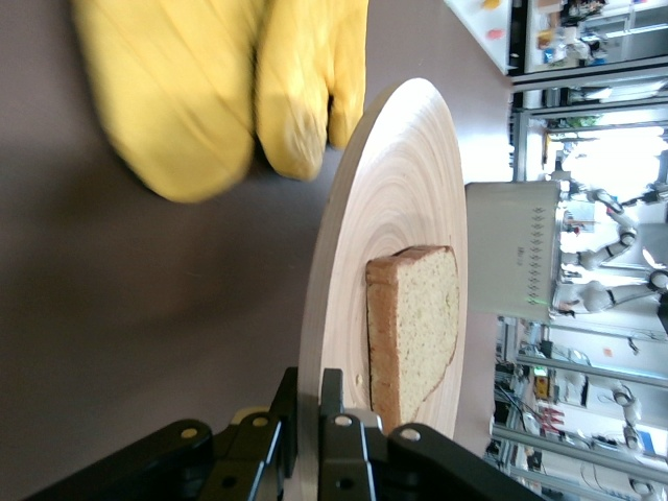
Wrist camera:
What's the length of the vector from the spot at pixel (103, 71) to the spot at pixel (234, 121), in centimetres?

7.5 cm

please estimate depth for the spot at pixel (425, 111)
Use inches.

9.9 in

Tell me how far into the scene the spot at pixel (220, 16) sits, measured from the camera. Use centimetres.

21.7 cm

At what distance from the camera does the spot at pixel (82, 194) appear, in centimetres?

17.5 cm

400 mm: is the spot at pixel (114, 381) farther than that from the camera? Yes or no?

No

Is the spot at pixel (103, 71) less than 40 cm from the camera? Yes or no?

Yes

